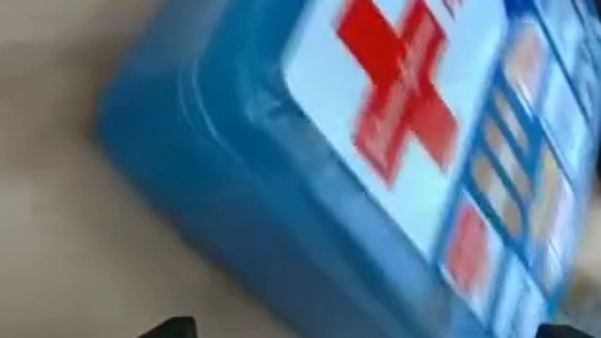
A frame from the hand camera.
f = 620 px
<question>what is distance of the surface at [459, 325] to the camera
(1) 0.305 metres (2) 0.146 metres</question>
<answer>2</answer>
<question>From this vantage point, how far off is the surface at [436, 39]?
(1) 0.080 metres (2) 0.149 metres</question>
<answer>2</answer>
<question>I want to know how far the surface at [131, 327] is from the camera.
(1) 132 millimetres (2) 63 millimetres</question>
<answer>1</answer>
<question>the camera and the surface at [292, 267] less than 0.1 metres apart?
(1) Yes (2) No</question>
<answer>2</answer>
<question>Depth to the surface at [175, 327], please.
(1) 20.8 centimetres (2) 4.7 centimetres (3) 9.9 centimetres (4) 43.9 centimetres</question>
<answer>3</answer>
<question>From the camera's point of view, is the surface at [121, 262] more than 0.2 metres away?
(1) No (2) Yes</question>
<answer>1</answer>
